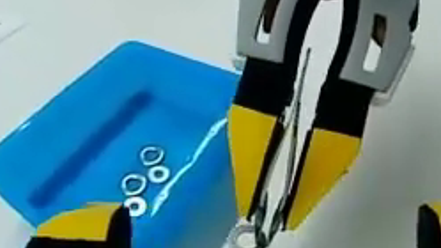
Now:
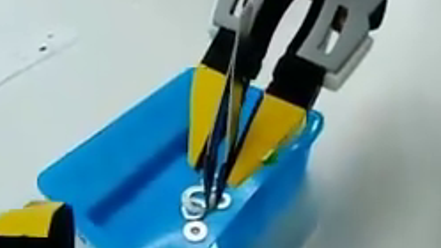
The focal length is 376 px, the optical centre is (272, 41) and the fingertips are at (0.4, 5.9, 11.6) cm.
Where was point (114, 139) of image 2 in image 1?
[52, 118]
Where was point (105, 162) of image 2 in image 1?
[46, 141]
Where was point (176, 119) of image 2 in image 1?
[116, 94]
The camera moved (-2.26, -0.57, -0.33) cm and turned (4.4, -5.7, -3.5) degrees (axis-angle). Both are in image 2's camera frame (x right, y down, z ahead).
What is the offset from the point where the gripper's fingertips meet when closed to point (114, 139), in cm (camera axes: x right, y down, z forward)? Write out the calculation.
Match in image 1: (52, 118)
Lens distortion: too large to triangulate
Depth by eye ≈ 24.0 cm
Right of the camera ≈ -11.1 cm
Down from the camera ≈ 6.8 cm
From the fingertips = (right, down, depth) − fingertips = (-11.1, 6.8, 24.0) − (0.4, 5.9, 11.6) = (-11.5, 0.9, 12.4) cm
Between the fingers? no
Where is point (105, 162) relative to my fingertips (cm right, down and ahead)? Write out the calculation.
Match in image 1: (46, 141)
Lens distortion: too large to triangulate
Depth by eye ≈ 23.5 cm
Right of the camera ≈ -11.7 cm
Down from the camera ≈ 8.5 cm
From the fingertips = (right, down, depth) − fingertips = (-11.7, 8.5, 23.5) − (0.4, 5.9, 11.6) = (-12.1, 2.6, 11.9) cm
Between the fingers? no
